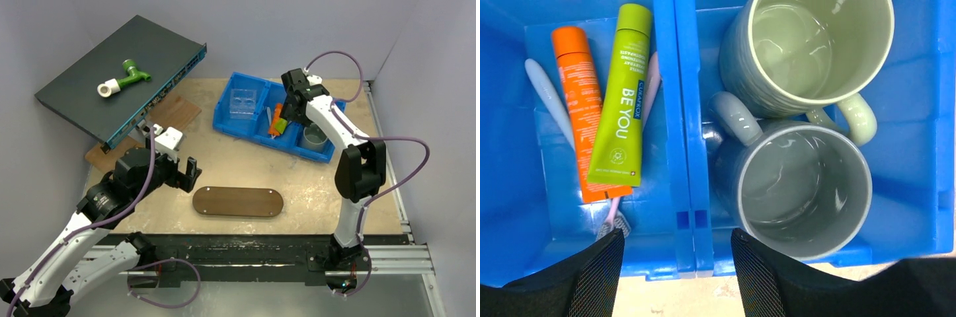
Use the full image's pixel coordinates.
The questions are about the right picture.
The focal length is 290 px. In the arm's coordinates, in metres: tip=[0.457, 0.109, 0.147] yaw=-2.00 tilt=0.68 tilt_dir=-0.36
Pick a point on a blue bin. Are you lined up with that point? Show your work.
Blue bin: pixel (681, 132)
Spot straight below the gripper: (679, 222)
Offset right in the image ≈ 0.001 m
Offset up in the image ≈ 0.051 m
Image right, in the arm's axes = (cos(yaw), sin(yaw)) = (cos(-2.00), sin(-2.00)) = (-0.416, -0.909)
Image up, in the arm's axes = (-sin(yaw), cos(yaw)) = (0.909, -0.416)
Move = offset right × image right + offset up × image up = 0.001 × (-0.416, -0.909) + 0.051 × (0.909, -0.416) = (0.046, -0.022) m
Goal = tip + move = (0.457, 0.109) + (0.046, -0.022) = (0.503, 0.087) m
Distance to move = √(0.046² + (-0.022)²) = 0.051 m
Lined up (within 0.02 m)? 0.051 ≥ 0.02, so no
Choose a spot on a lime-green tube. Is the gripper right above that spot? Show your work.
Lime-green tube: pixel (622, 99)
Spot straight below the gripper: (679, 222)
Offset right in the image ≈ -0.049 m
Offset up in the image ≈ 0.081 m
Image right, in the arm's axes = (cos(yaw), sin(yaw)) = (cos(-2.00), sin(-2.00)) = (-0.416, -0.909)
Image up, in the arm's axes = (-sin(yaw), cos(yaw)) = (0.909, -0.416)
Move = offset right × image right + offset up × image up = -0.049 × (-0.416, -0.909) + 0.081 × (0.909, -0.416) = (0.094, 0.011) m
Goal = tip + move = (0.457, 0.109) + (0.094, 0.011) = (0.551, 0.120) m
Distance to move = √(0.094² + 0.011²) = 0.095 m
Lined up (within 0.02 m)? 0.095 ≥ 0.02, so no
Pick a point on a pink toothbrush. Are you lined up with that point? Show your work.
Pink toothbrush: pixel (651, 75)
Spot straight below the gripper: (679, 222)
Offset right in the image ≈ -0.029 m
Offset up in the image ≈ 0.103 m
Image right, in the arm's axes = (cos(yaw), sin(yaw)) = (cos(-2.00), sin(-2.00)) = (-0.416, -0.909)
Image up, in the arm's axes = (-sin(yaw), cos(yaw)) = (0.909, -0.416)
Move = offset right × image right + offset up × image up = -0.029 × (-0.416, -0.909) + 0.103 × (0.909, -0.416) = (0.106, -0.016) m
Goal = tip + move = (0.457, 0.109) + (0.106, -0.016) = (0.563, 0.093) m
Distance to move = √(0.106² + (-0.016)²) = 0.107 m
Lined up (within 0.02 m)? 0.107 ≥ 0.02, so no
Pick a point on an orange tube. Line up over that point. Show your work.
Orange tube: pixel (581, 99)
Spot straight below the gripper: (679, 222)
Offset right in the image ≈ -0.085 m
Offset up in the image ≈ 0.082 m
Image right, in the arm's axes = (cos(yaw), sin(yaw)) = (cos(-2.00), sin(-2.00)) = (-0.416, -0.909)
Image up, in the arm's axes = (-sin(yaw), cos(yaw)) = (0.909, -0.416)
Move = offset right × image right + offset up × image up = -0.085 × (-0.416, -0.909) + 0.082 × (0.909, -0.416) = (0.110, 0.043) m
Goal = tip + move = (0.457, 0.109) + (0.110, 0.043) = (0.567, 0.152) m
Distance to move = √(0.110² + 0.043²) = 0.118 m
Lined up before the move (within 0.02 m)? 0.118 ≥ 0.02, so no
